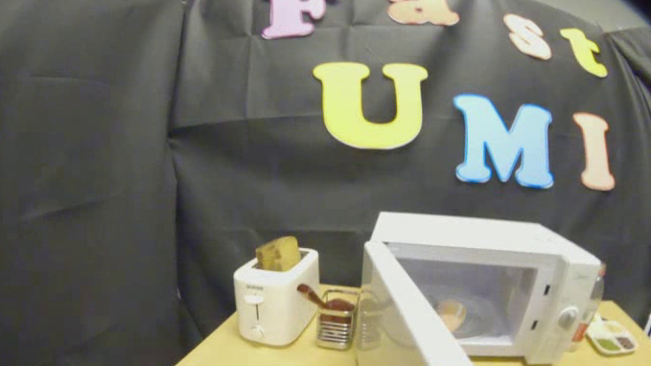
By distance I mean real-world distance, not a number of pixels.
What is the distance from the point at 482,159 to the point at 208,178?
90.0cm

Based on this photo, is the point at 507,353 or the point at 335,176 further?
the point at 335,176

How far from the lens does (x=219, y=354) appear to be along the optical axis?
18.62 inches

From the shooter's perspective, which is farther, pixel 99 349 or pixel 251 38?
pixel 251 38

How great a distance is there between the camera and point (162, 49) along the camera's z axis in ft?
3.029

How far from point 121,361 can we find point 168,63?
45.02 inches

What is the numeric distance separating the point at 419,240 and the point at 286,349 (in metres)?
0.350

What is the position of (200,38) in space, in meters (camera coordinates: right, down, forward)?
(-0.454, -0.686, 1.023)

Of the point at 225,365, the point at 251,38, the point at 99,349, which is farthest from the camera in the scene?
the point at 251,38

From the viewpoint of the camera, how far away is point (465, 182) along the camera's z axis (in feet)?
2.971

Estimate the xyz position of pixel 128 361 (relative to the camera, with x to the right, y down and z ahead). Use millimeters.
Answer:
(-559, 544, 588)

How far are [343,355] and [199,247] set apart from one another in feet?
2.313

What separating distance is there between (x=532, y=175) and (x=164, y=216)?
1231 millimetres

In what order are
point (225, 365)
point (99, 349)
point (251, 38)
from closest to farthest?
point (225, 365) < point (99, 349) < point (251, 38)

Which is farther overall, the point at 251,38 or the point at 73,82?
the point at 251,38

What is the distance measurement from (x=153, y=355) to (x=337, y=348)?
0.631 metres

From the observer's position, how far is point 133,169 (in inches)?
30.89

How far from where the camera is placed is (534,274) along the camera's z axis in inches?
16.82

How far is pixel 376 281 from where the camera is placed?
0.365 m

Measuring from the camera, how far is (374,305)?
36.4 cm

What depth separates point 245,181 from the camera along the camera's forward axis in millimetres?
971

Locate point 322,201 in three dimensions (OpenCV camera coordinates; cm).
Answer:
(-0.9, 6.5, 95.1)

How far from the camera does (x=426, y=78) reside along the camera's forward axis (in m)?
0.927
